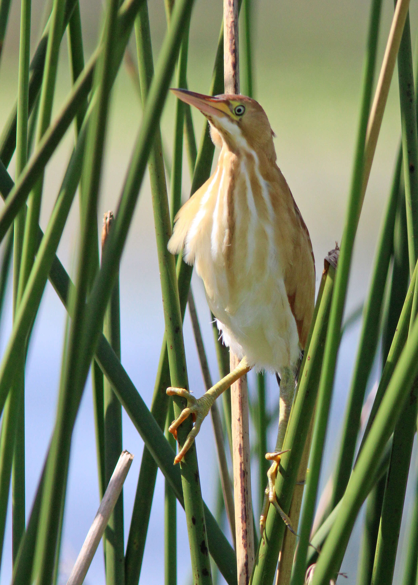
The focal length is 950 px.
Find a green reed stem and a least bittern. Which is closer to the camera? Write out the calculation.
Green reed stem: pixel (172, 315), depth ≈ 53.2 cm
Least bittern: pixel (247, 258), depth ≈ 67.0 cm
Compare the depths: 53.2 < 67.0
Answer: green reed stem
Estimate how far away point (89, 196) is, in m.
0.41
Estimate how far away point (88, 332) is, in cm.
42.9
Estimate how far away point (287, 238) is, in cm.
67.5
